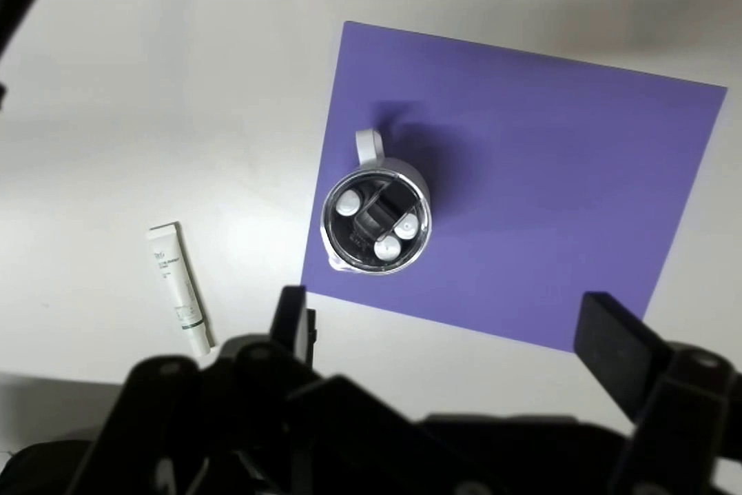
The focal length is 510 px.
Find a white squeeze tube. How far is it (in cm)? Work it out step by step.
Position in the image: (175, 280)
Endpoints: (159, 226), (202, 355)
Size in pixels = √((202 − 159)² + (355 − 226)²) = 136 px
Real size ≈ 14.2 cm
Distance from the camera = focal length × real size ÷ size in pixels = 510 × 14.2 ÷ 136 = 53.2 cm
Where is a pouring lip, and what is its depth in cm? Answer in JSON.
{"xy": [337, 262], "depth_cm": 40.7}
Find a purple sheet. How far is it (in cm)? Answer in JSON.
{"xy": [561, 185], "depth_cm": 45.9}
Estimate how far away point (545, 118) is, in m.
0.446
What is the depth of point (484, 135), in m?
0.457
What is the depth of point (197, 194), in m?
0.510
